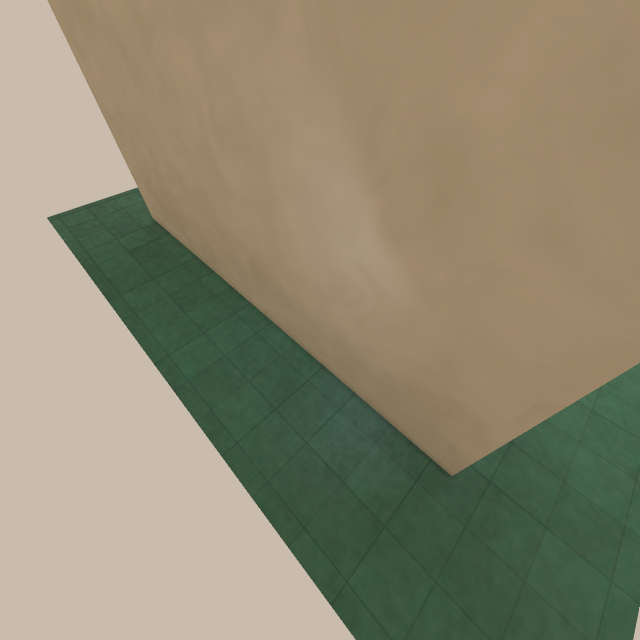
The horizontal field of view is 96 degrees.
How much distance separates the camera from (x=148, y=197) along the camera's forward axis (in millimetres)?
3219

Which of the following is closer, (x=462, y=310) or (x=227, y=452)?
(x=462, y=310)

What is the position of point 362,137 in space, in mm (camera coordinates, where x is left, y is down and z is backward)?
(-141, -604, -947)

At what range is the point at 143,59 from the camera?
1.665 meters

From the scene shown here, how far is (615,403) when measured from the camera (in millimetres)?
2079

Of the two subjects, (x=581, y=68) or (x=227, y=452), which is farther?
(x=227, y=452)

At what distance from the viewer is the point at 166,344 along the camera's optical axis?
2.379 metres

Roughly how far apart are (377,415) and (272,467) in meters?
0.776

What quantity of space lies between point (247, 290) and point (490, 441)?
207.5 centimetres

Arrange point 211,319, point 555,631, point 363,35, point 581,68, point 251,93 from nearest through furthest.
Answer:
point 581,68, point 363,35, point 251,93, point 555,631, point 211,319

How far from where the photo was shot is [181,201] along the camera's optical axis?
252.2cm

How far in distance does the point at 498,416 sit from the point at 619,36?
3.825ft

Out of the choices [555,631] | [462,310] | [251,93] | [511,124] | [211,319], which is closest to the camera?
[511,124]

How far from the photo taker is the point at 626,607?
1.404m

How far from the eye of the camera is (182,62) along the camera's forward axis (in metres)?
1.417

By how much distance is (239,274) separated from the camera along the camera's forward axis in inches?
97.98

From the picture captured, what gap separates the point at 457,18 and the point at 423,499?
6.708 feet

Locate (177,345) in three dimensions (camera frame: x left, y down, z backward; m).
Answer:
(1.182, 0.212, -2.373)

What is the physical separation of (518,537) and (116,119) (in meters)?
4.290

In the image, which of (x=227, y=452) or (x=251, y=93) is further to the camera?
(x=227, y=452)

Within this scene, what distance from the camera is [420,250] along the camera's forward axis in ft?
3.370

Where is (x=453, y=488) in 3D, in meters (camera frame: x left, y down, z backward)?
(-0.805, 1.016, -1.725)

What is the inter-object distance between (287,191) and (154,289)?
6.733 ft
